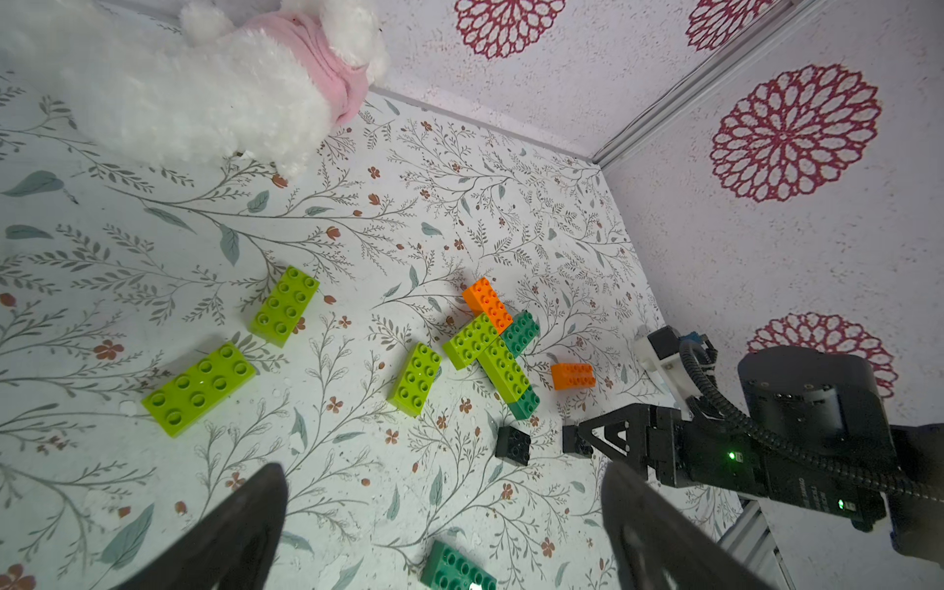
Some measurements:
Suppose the oblong lime green studded brick @ (221, 373) leans over sideways onto the orange oblong studded brick @ (572, 375). Which side of the oblong lime green studded brick @ (221, 373) should be propped, right or left, camera's view? Answer: right
Switching sharp focus from the oblong lime green studded brick @ (221, 373) to the orange oblong studded brick @ (572, 375), should the focus distance move nearer or farther? Answer: farther
If this image had been mistakenly mirrored left-to-right, on which side of the oblong lime green studded brick @ (221, 373) would the orange oblong studded brick @ (572, 375) appear, left or right? Answer: left
